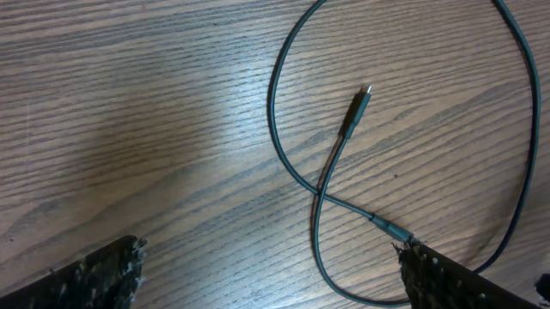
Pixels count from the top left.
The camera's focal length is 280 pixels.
Q: Gripper vs the small plug near [362, 98] in the camera picture: move up or move down to point straight at it? Reply in plain English.
A: Pointing the TCP at the small plug near [362, 98] means moving it in the image up.
Q: What forward distance along the gripper's axis separates the fingertips from the small plug near [362, 98]? Reply in plain English.
A: The fingertips would draw level with the small plug near [362, 98] after a forward move of 12.9 cm.
Q: You're trying to reach the small plug near [362, 98]. Move left or right? Reply in plain English.
A: The lateral correction needed for the small plug near [362, 98] is to the right.
